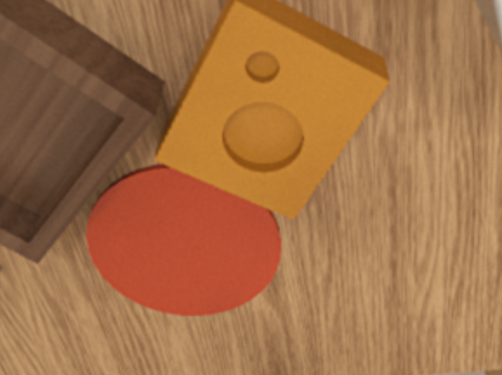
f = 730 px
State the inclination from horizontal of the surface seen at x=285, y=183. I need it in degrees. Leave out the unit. 0
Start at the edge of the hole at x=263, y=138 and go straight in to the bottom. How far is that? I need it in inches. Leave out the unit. 0.3
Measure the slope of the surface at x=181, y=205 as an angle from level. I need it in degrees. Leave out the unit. 0
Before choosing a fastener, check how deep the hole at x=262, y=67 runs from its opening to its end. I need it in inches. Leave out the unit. 0.2
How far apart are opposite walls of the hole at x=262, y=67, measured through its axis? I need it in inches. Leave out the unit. 0.5
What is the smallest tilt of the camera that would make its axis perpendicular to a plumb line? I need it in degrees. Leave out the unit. 54
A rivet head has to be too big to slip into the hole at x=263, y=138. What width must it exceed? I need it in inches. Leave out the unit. 1.3
